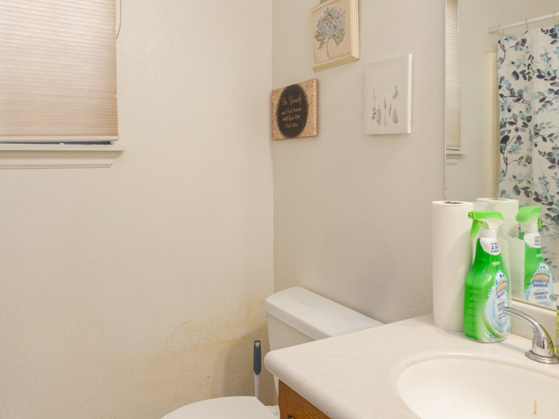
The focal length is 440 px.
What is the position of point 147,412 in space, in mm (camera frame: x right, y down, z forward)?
(-481, 724, 1628)

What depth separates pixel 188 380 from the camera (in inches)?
67.2

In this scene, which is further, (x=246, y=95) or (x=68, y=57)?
(x=246, y=95)

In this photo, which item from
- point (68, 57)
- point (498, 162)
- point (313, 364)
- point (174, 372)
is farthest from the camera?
point (174, 372)

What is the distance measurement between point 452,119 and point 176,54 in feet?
3.16

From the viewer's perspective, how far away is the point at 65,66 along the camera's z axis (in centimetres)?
134

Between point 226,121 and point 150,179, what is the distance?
38 cm

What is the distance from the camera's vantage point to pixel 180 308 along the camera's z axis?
1655mm

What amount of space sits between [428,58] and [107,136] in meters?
1.01

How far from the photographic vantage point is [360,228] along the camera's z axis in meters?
1.42

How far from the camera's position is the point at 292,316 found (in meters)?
1.43

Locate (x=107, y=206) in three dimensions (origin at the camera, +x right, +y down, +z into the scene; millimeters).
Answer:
(-590, -11, 1465)

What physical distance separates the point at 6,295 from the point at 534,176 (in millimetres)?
1473

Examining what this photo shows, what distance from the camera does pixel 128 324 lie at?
155cm

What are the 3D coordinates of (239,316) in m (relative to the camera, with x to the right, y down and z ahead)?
(-0.17, 0.42, 1.81)

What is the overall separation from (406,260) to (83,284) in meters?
1.02

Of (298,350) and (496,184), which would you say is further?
(496,184)

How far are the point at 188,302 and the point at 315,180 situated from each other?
654 millimetres

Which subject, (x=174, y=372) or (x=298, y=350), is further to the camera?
(x=174, y=372)

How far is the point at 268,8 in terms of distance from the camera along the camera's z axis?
1737 millimetres

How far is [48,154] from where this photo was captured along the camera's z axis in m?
1.34

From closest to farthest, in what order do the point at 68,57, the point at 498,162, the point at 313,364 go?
the point at 313,364 → the point at 498,162 → the point at 68,57

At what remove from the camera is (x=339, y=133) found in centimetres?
146
